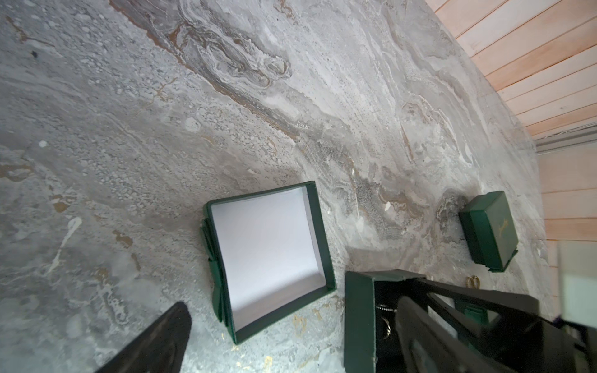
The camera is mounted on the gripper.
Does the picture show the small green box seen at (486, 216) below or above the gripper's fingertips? above
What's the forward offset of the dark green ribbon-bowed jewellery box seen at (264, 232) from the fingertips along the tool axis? approx. 0.072 m
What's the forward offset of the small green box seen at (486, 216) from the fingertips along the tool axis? approx. 0.181 m
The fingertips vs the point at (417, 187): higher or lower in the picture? lower
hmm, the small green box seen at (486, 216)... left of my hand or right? right
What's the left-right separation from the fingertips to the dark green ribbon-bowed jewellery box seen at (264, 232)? left by 0.023 m
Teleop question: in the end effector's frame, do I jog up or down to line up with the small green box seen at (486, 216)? down
